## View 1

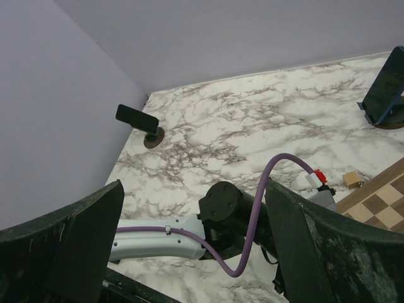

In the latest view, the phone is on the right.
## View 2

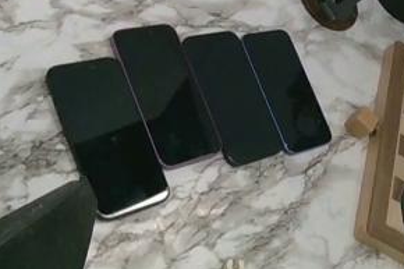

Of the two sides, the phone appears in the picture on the left.
